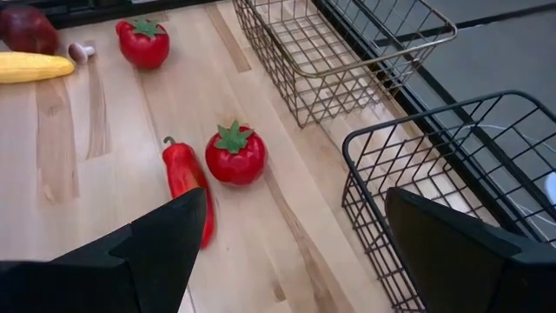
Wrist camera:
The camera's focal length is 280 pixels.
distance the surface at (x=459, y=28) and the surface at (x=512, y=29)
Options: 824 millimeters | 442 millimeters | 237 millimeters

442 millimeters

How far is the surface at (x=274, y=287) from the surface at (x=57, y=116)?
Options: 363 millimeters | 1542 millimeters | 748 millimeters

363 millimeters

checking depth order, the surface at (x=108, y=32) or the surface at (x=459, y=28) nearer the camera?
Options: the surface at (x=459, y=28) | the surface at (x=108, y=32)

the surface at (x=108, y=32)

Compare the depth of the surface at (x=512, y=29) and the surface at (x=57, y=116). Which is farther?
Options: the surface at (x=57, y=116) | the surface at (x=512, y=29)

the surface at (x=512, y=29)

Depth to the surface at (x=274, y=287), please.
Options: 1004 millimeters | 287 millimeters | 662 millimeters | 436 millimeters

287 millimeters

From the camera, how far is the surface at (x=37, y=130)?
Options: 234 millimeters | 367 millimeters | 150 millimeters

367 millimeters

How much distance separates the camera from the surface at (x=524, y=251)?
Options: 31 millimeters | 62 millimeters | 124 millimeters

62 millimeters

Please give distance of the surface at (x=108, y=32) from the surface at (x=524, y=251).
Options: 1140 millimeters | 584 millimeters

584 millimeters

